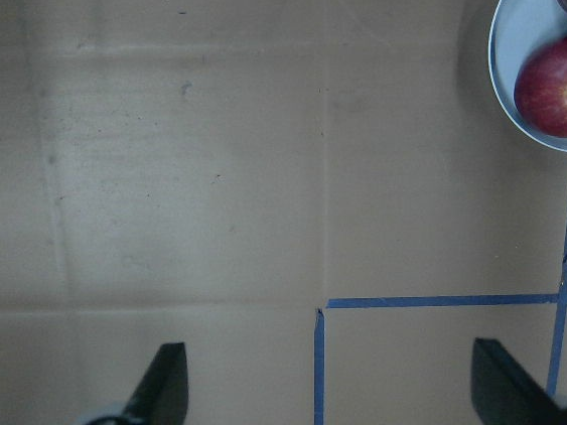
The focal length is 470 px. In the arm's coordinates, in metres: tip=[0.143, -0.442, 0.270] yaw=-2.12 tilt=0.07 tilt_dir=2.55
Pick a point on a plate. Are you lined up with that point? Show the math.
Plate: at (530, 19)
Going straight down, the gripper lands at: (307, 200)
Offset right in the picture ≈ 0.188 m
Offset up in the picture ≈ 0.154 m
Picture right, in the arm's axes = (cos(yaw), sin(yaw)) = (cos(-2.12), sin(-2.12)) = (-0.522, -0.853)
Picture up, in the arm's axes = (-sin(yaw), cos(yaw)) = (0.853, -0.522)
Move = offset right * picture right + offset up * picture up = 0.188 * (-0.522, -0.853) + 0.154 * (0.853, -0.522) = (0.033, -0.241) m
Goal = tip + move = (0.143, -0.442) + (0.033, -0.241) = (0.176, -0.683) m
Distance to move = sqrt(0.033^2 + (-0.241)^2) = 0.243 m
Lined up (within 0.02 m)? 0.243 >= 0.02, so no
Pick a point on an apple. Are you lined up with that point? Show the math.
Apple: at (564, 80)
Going straight down, the gripper lands at: (307, 200)
Offset right in the picture ≈ 0.189 m
Offset up in the picture ≈ 0.101 m
Picture right, in the arm's axes = (cos(yaw), sin(yaw)) = (cos(-2.12), sin(-2.12)) = (-0.522, -0.853)
Picture up, in the arm's axes = (-sin(yaw), cos(yaw)) = (0.853, -0.522)
Move = offset right * picture right + offset up * picture up = 0.189 * (-0.522, -0.853) + 0.101 * (0.853, -0.522) = (-0.013, -0.214) m
Goal = tip + move = (0.143, -0.442) + (-0.013, -0.214) = (0.130, -0.656) m
Distance to move = sqrt((-0.013)^2 + (-0.214)^2) = 0.214 m
Lined up (within 0.02 m)? 0.214 >= 0.02, so no
